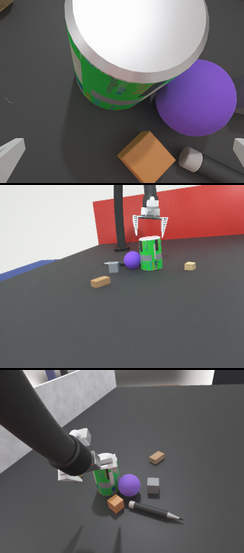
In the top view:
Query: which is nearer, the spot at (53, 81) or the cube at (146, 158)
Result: cube at (146, 158)
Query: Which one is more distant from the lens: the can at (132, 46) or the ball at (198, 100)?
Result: ball
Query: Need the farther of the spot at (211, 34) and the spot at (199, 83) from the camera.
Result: spot at (211, 34)
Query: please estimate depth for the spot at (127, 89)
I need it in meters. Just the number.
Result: 0.116
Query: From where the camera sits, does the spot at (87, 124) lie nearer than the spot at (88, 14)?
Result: no
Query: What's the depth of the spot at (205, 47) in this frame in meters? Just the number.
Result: 0.233
